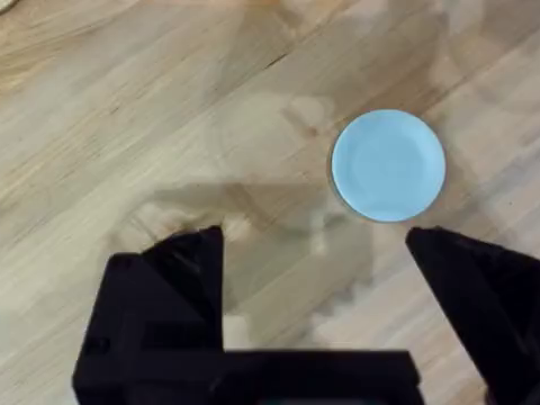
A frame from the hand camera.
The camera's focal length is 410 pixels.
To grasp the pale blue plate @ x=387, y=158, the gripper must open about 11.4 centimetres.
